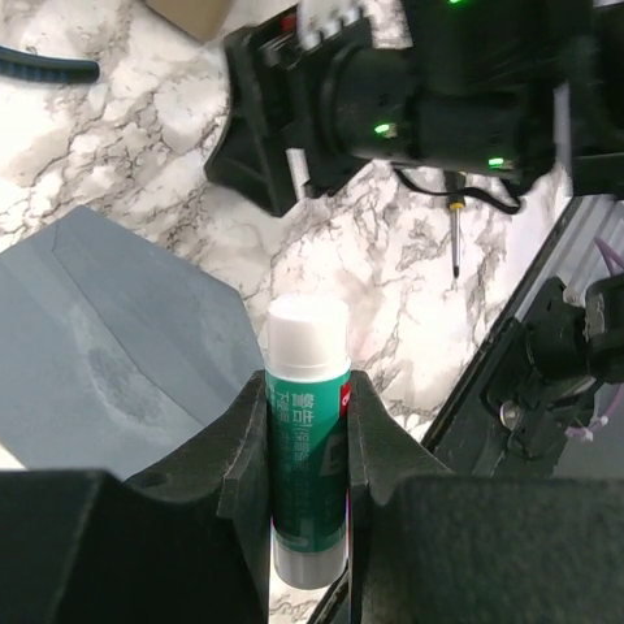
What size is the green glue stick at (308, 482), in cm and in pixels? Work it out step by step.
Actual span ≈ 6.7 cm
Edges: (308, 295), (308, 589)
Apparent span = 589 - 295 = 294 px
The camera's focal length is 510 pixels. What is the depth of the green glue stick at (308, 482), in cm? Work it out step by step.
Depth = focal length × actual span / apparent span = 510 × 6.7 / 294 = 11.6 cm
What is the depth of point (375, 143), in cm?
26.3
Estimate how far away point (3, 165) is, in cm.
32.4
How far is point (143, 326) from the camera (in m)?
0.34
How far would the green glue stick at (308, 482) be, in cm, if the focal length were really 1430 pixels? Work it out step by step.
Depth = focal length × actual span / apparent span = 1430 × 6.7 / 294 = 32.6 cm
